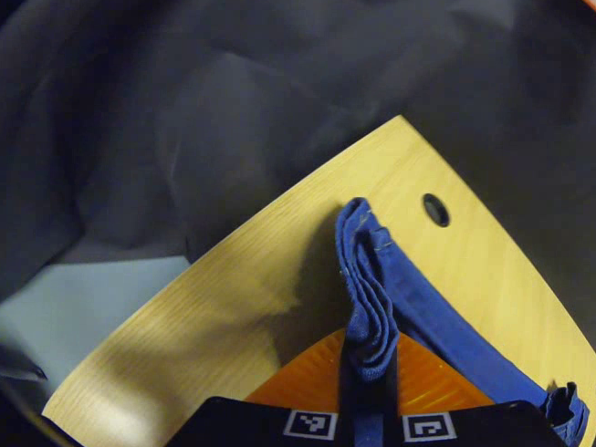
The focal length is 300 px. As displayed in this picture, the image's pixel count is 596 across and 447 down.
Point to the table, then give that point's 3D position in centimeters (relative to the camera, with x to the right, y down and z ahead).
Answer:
(225, 307), at (-5.5, 6.8, 20.1)

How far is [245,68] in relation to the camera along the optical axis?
0.447 m

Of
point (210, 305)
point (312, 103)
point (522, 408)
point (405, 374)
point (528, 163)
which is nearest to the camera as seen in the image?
point (522, 408)

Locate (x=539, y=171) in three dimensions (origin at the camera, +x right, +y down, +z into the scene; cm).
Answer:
(36.6, -9.2, 32.9)

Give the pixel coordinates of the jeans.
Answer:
(371, 289)

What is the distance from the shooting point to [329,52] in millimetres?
379

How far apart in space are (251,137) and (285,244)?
38.4 cm

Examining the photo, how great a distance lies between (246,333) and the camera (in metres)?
0.195

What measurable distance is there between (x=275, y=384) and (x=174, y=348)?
0.357 ft

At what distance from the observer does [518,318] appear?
34.9 centimetres

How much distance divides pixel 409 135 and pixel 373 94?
97 mm

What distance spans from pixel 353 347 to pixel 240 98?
0.511 meters

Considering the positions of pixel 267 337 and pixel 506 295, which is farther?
pixel 506 295

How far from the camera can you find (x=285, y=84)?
0.455 m

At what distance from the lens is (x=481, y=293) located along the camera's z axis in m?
0.340

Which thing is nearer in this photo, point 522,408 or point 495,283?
point 522,408

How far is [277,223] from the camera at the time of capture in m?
0.252

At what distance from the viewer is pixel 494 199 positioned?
41.6 centimetres

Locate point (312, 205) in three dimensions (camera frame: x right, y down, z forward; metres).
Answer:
(0.013, -0.019, 0.274)
